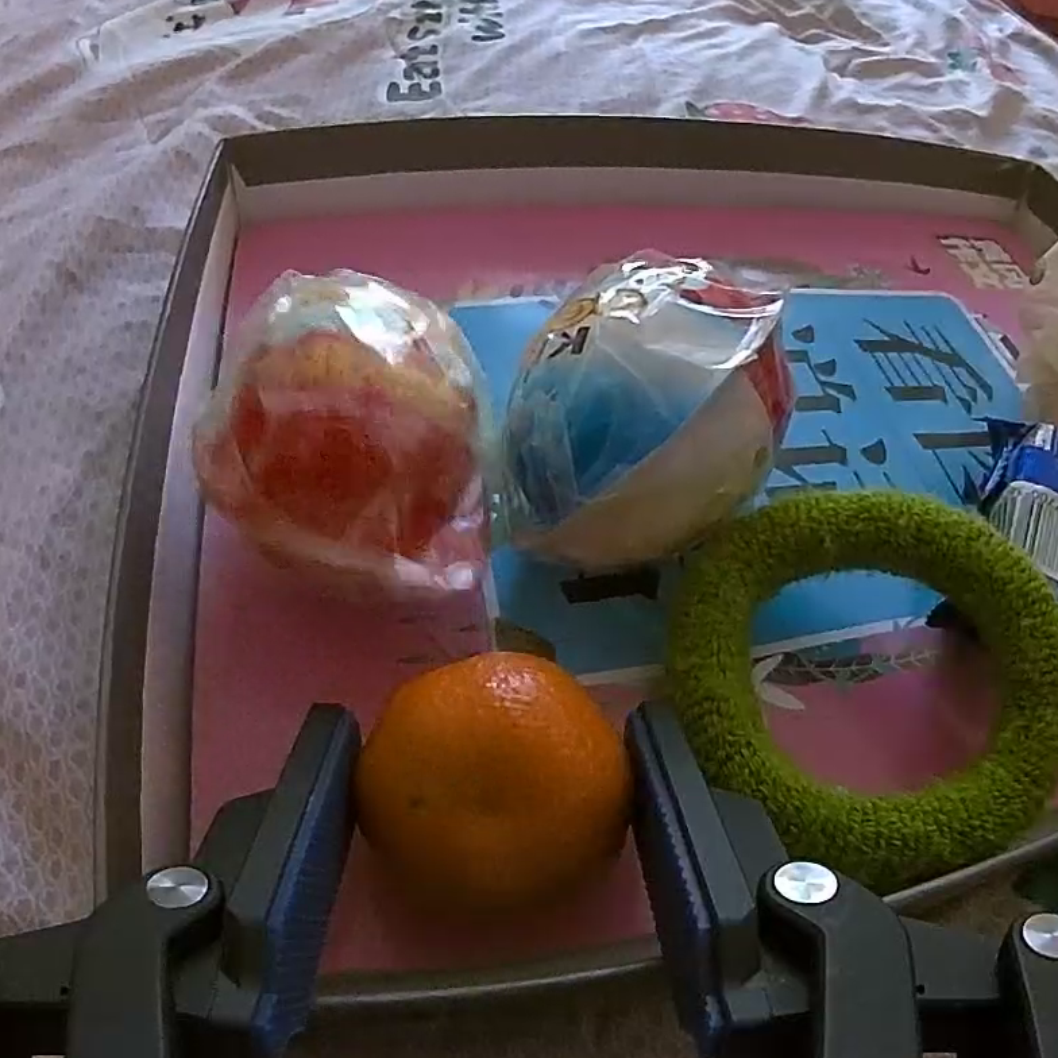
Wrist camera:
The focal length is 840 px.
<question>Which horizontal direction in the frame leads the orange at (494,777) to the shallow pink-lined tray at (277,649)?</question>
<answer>left</answer>
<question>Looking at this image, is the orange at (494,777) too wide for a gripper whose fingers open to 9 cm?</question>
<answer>no</answer>
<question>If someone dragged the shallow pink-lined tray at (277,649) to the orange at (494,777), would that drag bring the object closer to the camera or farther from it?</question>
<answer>closer</answer>
